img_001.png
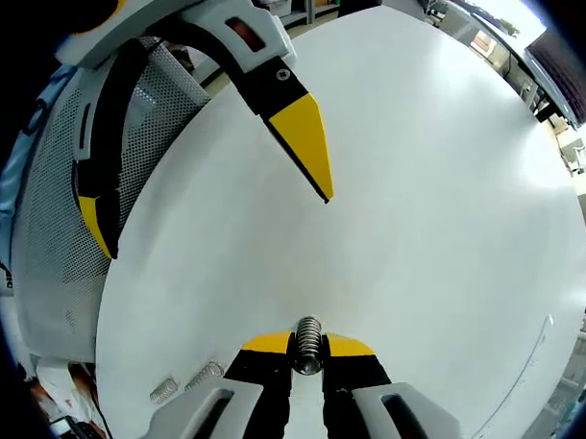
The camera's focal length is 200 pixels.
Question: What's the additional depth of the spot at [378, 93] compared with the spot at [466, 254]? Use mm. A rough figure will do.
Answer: 36

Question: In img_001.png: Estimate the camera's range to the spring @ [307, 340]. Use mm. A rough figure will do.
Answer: 94

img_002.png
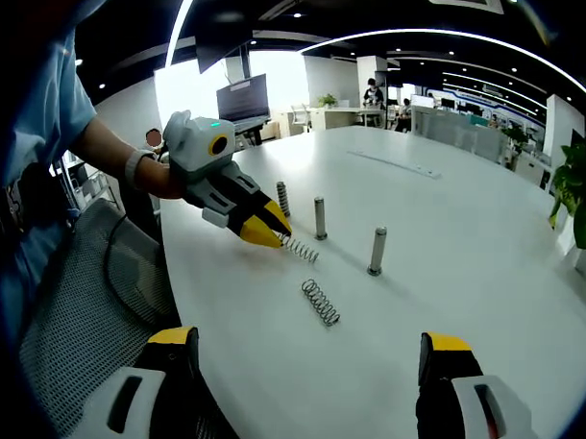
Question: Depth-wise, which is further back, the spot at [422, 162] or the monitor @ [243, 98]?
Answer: monitor @ [243, 98]

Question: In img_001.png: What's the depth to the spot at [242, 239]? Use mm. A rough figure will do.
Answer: 148

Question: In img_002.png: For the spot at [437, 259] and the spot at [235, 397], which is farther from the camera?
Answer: spot at [437, 259]

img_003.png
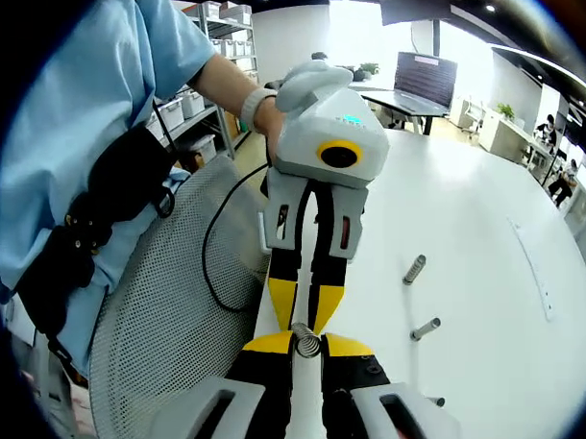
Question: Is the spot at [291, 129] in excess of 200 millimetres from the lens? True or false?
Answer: False

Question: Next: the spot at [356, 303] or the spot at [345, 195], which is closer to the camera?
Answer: spot at [345, 195]

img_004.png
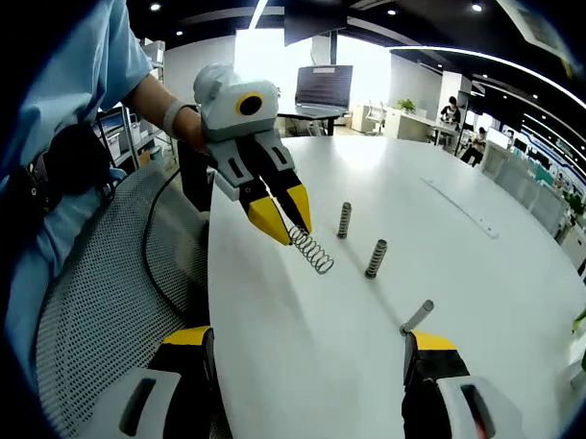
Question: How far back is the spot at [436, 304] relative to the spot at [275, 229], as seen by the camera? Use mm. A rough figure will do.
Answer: 27

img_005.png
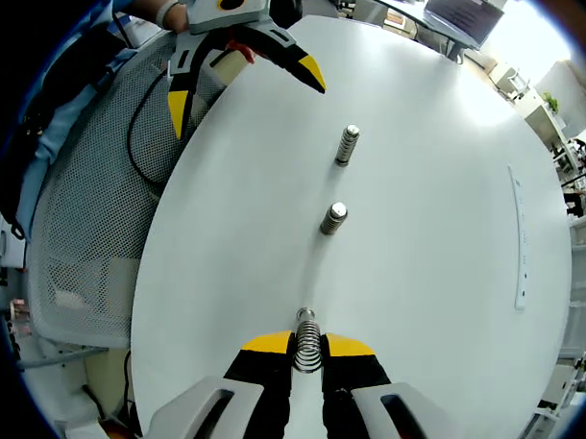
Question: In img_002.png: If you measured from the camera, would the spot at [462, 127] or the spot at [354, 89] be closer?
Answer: spot at [462, 127]

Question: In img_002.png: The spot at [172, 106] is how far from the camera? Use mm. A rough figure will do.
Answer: 2934

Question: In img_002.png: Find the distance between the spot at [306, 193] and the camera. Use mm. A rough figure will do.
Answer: 398

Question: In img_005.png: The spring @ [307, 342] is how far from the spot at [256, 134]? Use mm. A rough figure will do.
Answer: 234

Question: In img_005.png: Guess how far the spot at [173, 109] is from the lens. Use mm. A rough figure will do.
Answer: 141

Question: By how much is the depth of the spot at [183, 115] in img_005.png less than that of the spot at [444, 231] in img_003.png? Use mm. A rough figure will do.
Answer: 159

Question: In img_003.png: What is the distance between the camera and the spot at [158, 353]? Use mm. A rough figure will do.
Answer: 154

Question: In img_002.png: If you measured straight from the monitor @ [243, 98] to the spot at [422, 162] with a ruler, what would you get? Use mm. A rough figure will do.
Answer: 880

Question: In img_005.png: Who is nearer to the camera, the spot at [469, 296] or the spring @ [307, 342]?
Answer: spring @ [307, 342]

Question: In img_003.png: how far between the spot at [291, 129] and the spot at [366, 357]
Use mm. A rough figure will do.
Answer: 128

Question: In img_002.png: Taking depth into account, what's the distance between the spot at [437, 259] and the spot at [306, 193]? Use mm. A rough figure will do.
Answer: 265

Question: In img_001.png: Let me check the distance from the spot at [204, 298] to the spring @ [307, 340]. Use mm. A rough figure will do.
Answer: 93

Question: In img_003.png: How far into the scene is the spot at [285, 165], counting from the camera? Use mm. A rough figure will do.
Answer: 143

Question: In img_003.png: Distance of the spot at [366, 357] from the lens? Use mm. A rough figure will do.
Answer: 72

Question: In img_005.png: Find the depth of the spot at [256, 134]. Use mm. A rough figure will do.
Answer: 242

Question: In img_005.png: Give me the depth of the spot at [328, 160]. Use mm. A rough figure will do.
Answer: 228

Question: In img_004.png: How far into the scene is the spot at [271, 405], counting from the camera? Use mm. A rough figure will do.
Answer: 126

